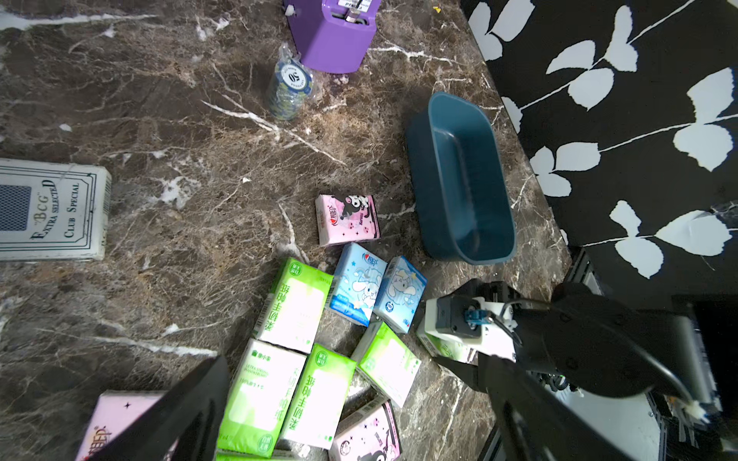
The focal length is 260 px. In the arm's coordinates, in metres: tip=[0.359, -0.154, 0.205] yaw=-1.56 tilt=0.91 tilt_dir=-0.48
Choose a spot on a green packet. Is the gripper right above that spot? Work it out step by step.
Green packet: at (313, 415)
Where the gripper would land: (266, 335)
Offset right in the image ≈ 0.049 m
Offset up in the image ≈ -0.066 m
Image right, in the arm's axes = (cos(yaw), sin(yaw)) = (cos(-1.56), sin(-1.56)) = (0.011, -1.000)
Image up, in the arm's axes = (-sin(yaw), cos(yaw)) = (1.000, 0.011)
Move = offset right × image right + offset up × image up = 0.049 × (0.011, -1.000) + (-0.066) × (1.000, 0.011) = (-0.065, -0.050) m
Goal = tip + move = (0.359, -0.154) + (-0.065, -0.050) = (0.294, -0.204) m
Distance to move = √((-0.065)² + (-0.050)²) = 0.082 m
Lined up (within 0.02 m)? 0.082 ≥ 0.02, so no
